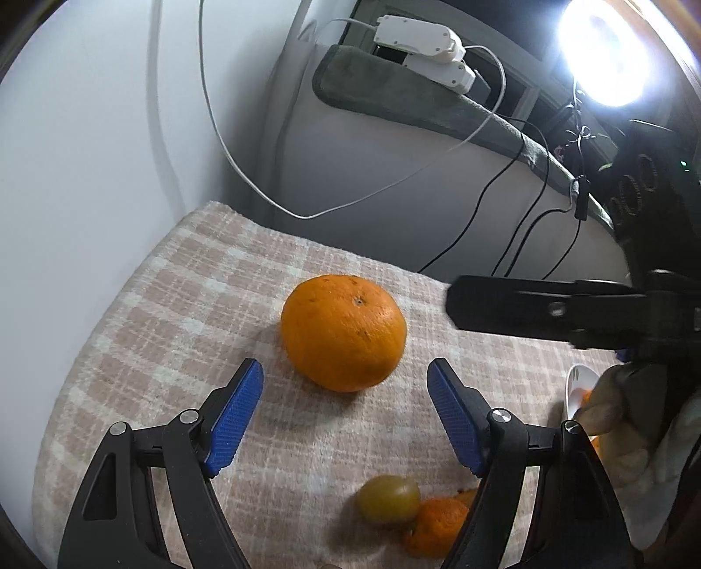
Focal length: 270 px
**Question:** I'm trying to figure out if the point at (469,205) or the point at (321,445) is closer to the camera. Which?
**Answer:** The point at (321,445).

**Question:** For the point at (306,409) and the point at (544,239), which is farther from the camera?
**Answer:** The point at (544,239).

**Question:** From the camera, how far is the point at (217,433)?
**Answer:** 67 millimetres.

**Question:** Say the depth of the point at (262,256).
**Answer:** 214 millimetres.

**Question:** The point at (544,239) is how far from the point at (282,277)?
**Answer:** 430 millimetres.

